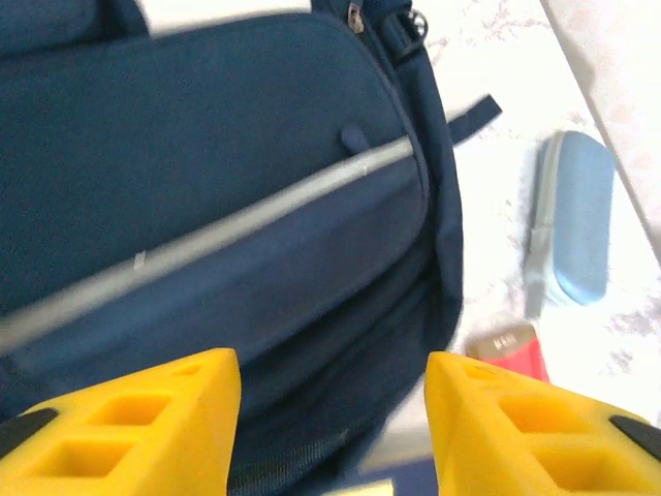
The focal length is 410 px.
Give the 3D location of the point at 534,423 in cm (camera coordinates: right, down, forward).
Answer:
(3.6, 3.1, 7.1)

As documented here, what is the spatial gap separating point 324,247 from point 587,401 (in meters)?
0.155

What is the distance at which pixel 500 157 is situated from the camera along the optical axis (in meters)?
0.401

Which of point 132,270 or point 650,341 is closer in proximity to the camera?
point 132,270

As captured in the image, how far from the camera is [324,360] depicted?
20.9cm

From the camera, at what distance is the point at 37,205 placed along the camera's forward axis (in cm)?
17.0

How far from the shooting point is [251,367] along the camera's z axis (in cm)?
19.9

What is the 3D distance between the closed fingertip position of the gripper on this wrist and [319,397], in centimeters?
11.6

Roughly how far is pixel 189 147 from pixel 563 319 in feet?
1.215

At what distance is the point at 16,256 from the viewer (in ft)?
0.533

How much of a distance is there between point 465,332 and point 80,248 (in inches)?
11.15

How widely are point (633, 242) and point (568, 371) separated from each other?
0.200m

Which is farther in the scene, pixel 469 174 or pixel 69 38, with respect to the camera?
pixel 469 174

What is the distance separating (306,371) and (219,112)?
0.461ft

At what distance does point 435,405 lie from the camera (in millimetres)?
87

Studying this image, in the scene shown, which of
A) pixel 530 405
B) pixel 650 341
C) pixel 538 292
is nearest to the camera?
pixel 530 405

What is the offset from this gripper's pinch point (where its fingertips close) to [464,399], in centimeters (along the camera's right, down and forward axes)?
(2.2, -0.3, -2.6)

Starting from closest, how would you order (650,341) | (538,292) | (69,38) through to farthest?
(69,38), (538,292), (650,341)

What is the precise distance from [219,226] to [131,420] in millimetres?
131

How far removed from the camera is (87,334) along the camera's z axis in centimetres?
16.6

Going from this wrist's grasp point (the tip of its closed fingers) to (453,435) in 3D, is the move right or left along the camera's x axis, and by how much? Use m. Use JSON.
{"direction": "right", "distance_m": 0.022}

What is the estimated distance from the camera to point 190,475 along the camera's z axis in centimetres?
6.6

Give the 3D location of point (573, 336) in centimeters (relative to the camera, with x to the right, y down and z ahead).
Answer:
(23.8, 8.8, 38.9)

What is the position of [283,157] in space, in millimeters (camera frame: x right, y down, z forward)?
(-24, -47, 217)

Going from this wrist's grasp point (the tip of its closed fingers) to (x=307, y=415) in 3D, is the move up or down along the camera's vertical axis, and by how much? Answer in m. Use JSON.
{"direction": "down", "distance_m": 0.053}

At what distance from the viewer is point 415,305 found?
0.238 meters

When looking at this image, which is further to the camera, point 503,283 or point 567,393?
point 503,283
